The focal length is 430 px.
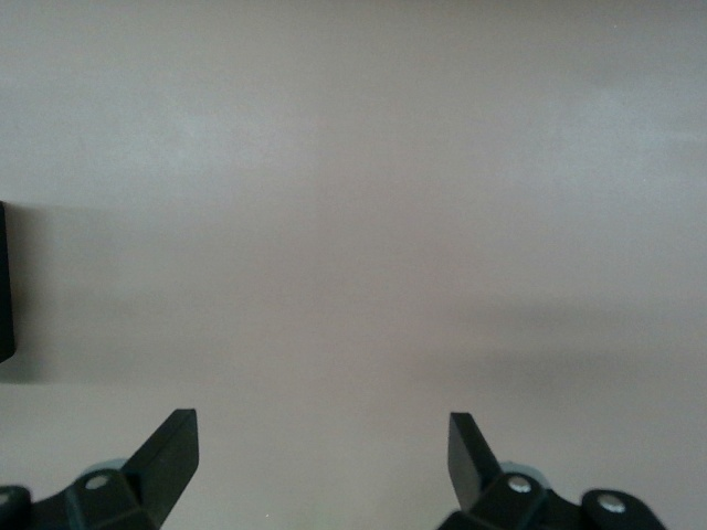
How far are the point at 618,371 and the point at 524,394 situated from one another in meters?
0.131

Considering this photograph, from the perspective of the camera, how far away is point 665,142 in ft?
1.764

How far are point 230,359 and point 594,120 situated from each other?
575mm

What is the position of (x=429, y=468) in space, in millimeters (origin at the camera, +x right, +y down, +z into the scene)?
(105, 291, 612)

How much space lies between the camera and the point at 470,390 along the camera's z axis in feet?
1.946

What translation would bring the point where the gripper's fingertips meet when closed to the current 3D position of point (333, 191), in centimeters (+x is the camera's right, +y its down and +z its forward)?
(-2.0, -15.8, 39.5)

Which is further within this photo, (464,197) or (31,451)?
(31,451)

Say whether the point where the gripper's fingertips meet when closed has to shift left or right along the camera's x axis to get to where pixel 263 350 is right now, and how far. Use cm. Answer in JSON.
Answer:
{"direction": "left", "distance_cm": 11.8}

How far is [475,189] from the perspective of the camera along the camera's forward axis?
553mm

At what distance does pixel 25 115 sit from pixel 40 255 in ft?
0.607

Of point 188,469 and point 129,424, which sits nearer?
point 188,469

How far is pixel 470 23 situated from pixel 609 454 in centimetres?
61.3

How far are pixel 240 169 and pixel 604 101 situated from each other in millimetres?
472

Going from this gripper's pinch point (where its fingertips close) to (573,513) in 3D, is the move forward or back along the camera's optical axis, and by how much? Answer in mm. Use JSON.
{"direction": "back", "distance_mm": 64}

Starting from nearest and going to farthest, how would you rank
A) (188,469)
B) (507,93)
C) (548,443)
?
(188,469) < (507,93) < (548,443)

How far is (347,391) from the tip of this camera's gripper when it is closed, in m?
0.449

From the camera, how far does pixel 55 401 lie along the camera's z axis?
61.3cm

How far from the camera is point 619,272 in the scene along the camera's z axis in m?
0.563

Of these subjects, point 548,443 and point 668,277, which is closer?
point 668,277

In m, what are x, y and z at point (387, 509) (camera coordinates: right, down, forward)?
(0.045, 0.357, 0.624)

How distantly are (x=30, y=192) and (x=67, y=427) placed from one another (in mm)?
339

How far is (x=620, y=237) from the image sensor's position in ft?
1.826

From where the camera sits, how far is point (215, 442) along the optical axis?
2.018 feet

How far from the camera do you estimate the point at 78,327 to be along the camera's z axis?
59.5cm

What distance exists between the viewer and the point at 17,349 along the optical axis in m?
0.602

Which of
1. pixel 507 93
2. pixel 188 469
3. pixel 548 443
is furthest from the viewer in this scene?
pixel 548 443

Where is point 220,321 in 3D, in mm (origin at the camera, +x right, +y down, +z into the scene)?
(-187, 76, 589)
